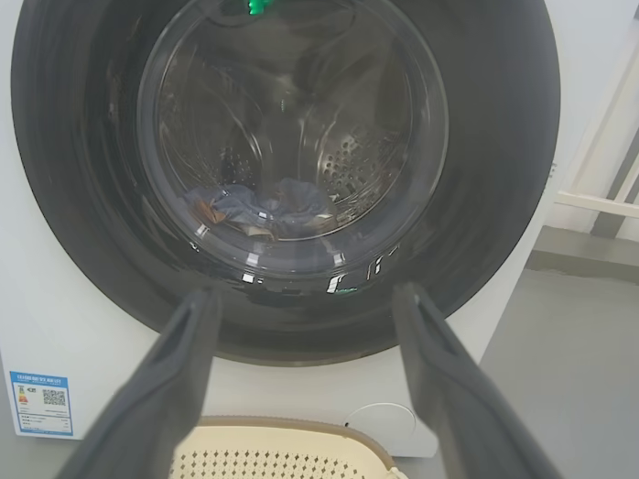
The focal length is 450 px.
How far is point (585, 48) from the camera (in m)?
0.412
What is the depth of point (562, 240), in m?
1.574
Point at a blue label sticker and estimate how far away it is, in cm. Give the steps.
Location: (39, 392)
Opposite edges: (14, 405), (69, 402)
Apparent size = √((69 − 14)² + (405 − 402)²) = 55 px
Actual size ≈ 7.0 cm
Depth = focal length × actual size / apparent size = 450 × 7.0 / 55 = 57.3 cm
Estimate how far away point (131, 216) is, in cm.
42.7
